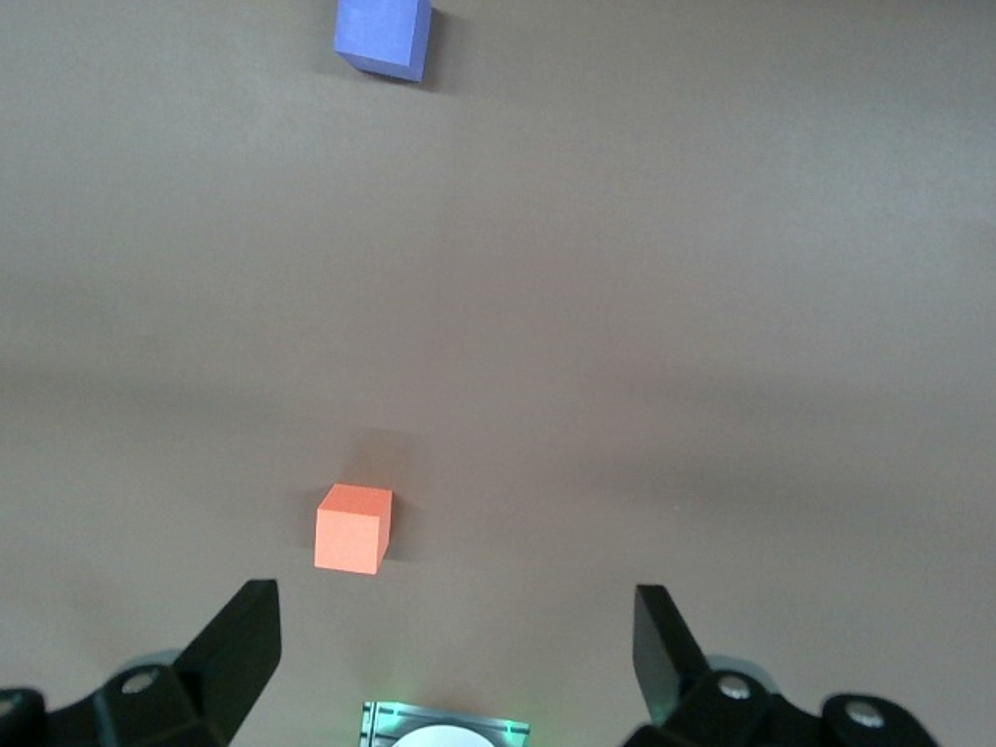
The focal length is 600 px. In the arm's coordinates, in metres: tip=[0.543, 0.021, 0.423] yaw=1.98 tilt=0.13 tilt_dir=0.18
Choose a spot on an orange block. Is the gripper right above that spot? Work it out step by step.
Orange block: at (354, 514)
Spot straight below the gripper: (499, 330)
Gap right in the image ≈ -0.139 m
Gap up in the image ≈ -0.167 m
Image right, in the arm's axes = (cos(yaw), sin(yaw)) = (cos(1.98), sin(1.98)) = (-0.398, 0.917)
Image up, in the arm's axes = (-sin(yaw), cos(yaw)) = (-0.917, -0.398)
Move = gap right · image right + gap up · image up = -0.139 · (-0.398, 0.917) + (-0.167) · (-0.917, -0.398) = (0.208, -0.061) m
New position = tip + move = (0.543, 0.021) + (0.208, -0.061) = (0.751, -0.040) m
Length of the move = √(0.208² + (-0.061)²) = 0.217 m
Lined up (within 0.02 m)? 0.217 ≥ 0.02, so no
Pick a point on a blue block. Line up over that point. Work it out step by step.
Blue block: at (382, 35)
Spot straight below the gripper: (499, 330)
Gap right in the image ≈ -0.087 m
Gap up in the image ≈ 0.240 m
Image right, in the arm's axes = (cos(yaw), sin(yaw)) = (cos(1.98), sin(1.98)) = (-0.398, 0.917)
Image up, in the arm's axes = (-sin(yaw), cos(yaw)) = (-0.917, -0.398)
Move = gap right · image right + gap up · image up = -0.087 · (-0.398, 0.917) + 0.240 · (-0.917, -0.398) = (-0.185, -0.175) m
New position = tip + move = (0.543, 0.021) + (-0.185, -0.175) = (0.358, -0.154) m
Length of the move = √((-0.185)² + (-0.175)²) = 0.255 m
Lined up to begin with (within 0.02 m)? 0.255 ≥ 0.02, so no
